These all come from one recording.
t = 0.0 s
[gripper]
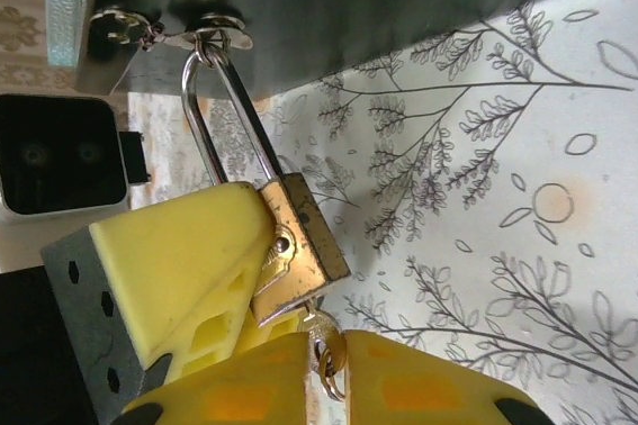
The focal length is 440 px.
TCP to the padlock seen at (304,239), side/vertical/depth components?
Left by 4mm, up by 24mm, forward by 8mm
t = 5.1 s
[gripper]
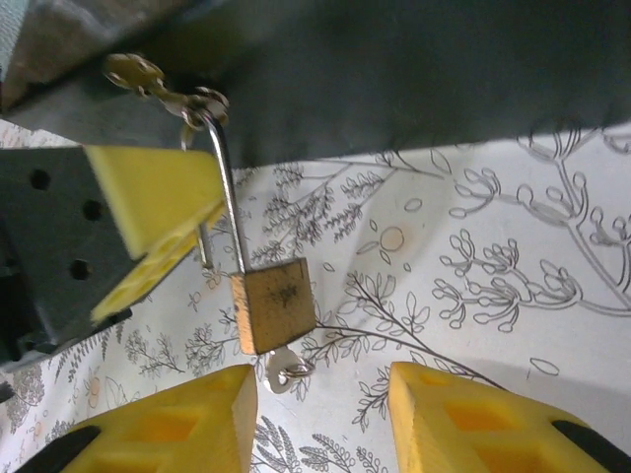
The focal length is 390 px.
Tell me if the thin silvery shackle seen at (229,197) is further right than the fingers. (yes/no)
No
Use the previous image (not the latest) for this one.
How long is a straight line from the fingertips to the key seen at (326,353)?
7mm
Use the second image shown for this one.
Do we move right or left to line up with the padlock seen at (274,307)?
Left
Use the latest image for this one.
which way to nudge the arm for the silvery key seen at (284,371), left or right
Left
